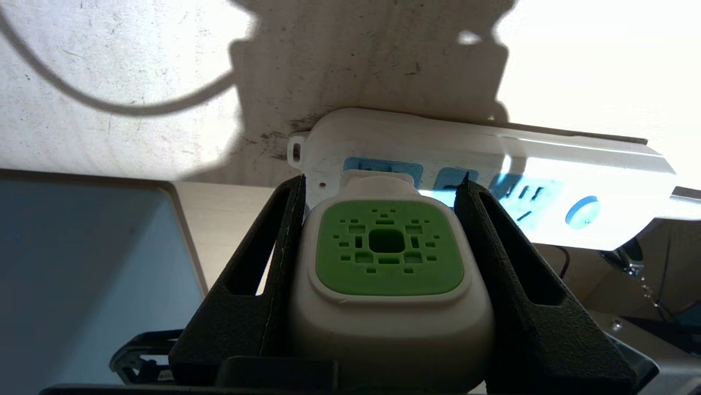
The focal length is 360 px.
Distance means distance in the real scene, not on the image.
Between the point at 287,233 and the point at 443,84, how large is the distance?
0.103m

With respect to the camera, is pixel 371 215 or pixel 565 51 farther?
pixel 565 51

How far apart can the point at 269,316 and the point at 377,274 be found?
0.96 inches

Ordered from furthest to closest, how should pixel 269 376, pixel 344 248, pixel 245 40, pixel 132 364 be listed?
pixel 132 364 > pixel 245 40 > pixel 344 248 > pixel 269 376

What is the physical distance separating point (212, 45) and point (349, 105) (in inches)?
2.43

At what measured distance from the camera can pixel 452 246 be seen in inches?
3.40

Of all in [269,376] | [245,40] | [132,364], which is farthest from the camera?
[132,364]

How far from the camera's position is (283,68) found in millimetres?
151

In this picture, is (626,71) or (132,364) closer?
(626,71)

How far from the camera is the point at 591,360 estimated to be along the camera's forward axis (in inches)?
2.41

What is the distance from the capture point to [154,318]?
3.698 ft

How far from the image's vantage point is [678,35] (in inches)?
5.39

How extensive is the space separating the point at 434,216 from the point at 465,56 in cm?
8.5

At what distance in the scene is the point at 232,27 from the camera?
0.456 ft

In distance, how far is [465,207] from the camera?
0.106 m

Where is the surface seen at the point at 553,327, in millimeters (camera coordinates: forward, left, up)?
(67, -38, -24)

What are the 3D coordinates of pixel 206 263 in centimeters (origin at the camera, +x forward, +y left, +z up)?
(140.1, 57.3, -23.7)

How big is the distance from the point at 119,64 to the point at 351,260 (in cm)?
13.9

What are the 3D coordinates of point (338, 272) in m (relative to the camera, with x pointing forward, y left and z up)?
(0.079, 0.003, -0.015)

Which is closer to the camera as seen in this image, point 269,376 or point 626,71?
point 269,376

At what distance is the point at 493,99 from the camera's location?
0.519 ft

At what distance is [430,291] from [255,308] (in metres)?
0.037

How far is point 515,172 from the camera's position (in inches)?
5.87
